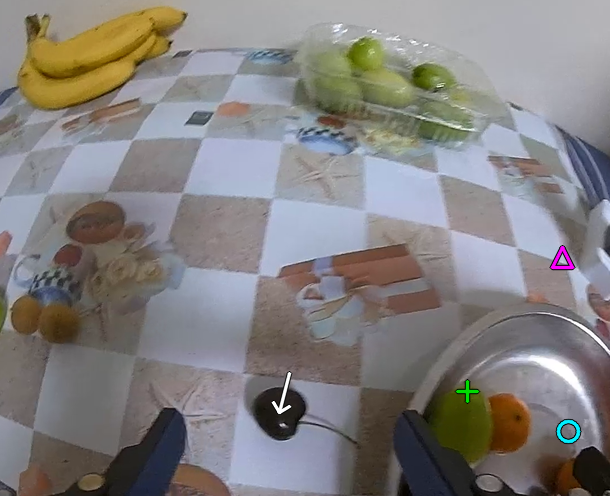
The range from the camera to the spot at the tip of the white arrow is 153 millimetres.
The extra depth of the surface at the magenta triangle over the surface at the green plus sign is 110 millimetres.
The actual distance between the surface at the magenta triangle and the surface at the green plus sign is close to 202 millimetres.
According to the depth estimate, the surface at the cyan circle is 169 millimetres from the camera.
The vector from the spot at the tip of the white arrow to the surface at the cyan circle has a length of 212 millimetres.
